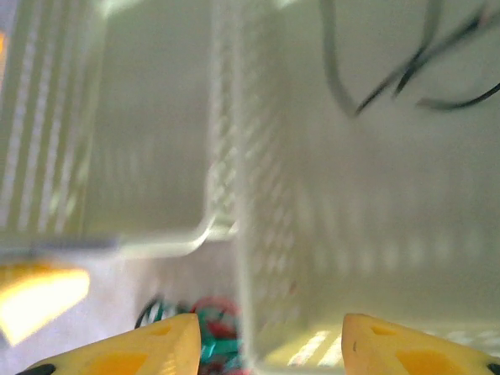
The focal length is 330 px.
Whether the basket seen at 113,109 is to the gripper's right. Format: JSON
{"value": false}
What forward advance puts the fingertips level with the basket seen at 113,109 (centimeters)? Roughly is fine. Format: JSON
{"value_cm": 28}
